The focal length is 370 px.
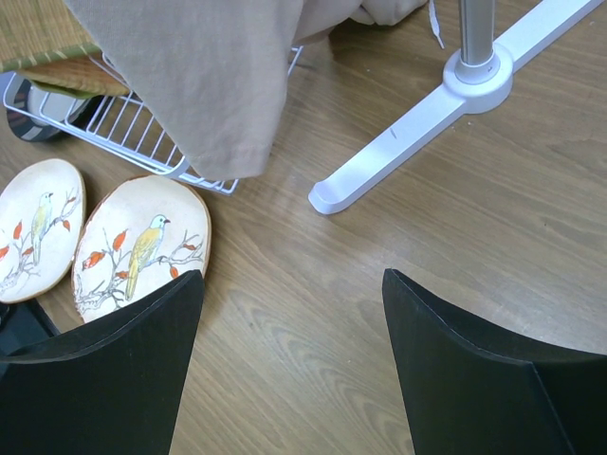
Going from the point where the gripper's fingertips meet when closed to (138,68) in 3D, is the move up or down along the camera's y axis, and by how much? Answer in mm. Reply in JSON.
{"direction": "up", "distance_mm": 99}

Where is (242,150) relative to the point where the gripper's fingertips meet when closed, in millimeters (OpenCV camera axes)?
(-38, -74, 106)

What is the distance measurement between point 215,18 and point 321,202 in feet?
0.591

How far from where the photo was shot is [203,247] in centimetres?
39.3

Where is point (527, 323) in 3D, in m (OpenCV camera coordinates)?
(0.171, 0.073, 0.284)

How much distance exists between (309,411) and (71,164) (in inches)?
17.29

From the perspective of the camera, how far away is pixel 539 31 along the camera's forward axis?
12.50 inches

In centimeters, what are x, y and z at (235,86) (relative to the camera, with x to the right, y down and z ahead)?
(-4.4, -8.8, 23.0)

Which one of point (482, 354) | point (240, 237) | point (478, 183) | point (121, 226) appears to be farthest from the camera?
point (121, 226)

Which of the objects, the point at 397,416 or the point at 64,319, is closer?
the point at 397,416

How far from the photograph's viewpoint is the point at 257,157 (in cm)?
26.3

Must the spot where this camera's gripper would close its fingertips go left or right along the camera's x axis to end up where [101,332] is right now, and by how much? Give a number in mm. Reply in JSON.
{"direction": "left", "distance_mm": 42}

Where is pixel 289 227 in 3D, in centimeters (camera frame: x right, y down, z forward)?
(-1.7, -0.3, 38.1)

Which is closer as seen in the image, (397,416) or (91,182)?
(397,416)

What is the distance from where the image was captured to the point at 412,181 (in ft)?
1.134

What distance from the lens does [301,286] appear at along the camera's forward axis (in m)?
0.361

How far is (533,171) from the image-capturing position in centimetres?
30.9

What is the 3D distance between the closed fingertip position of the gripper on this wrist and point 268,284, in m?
0.230

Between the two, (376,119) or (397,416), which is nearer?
(397,416)

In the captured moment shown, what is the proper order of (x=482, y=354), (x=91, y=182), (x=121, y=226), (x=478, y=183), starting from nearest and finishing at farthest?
(x=482, y=354), (x=478, y=183), (x=121, y=226), (x=91, y=182)

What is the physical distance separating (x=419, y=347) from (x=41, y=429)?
85 millimetres

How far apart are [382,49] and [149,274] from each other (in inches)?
13.97

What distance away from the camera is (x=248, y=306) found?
0.376m

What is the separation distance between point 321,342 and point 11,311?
45.0 cm

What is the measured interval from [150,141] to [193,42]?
0.321 m

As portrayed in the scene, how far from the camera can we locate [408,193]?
34.4 centimetres

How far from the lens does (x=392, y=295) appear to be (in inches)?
5.25
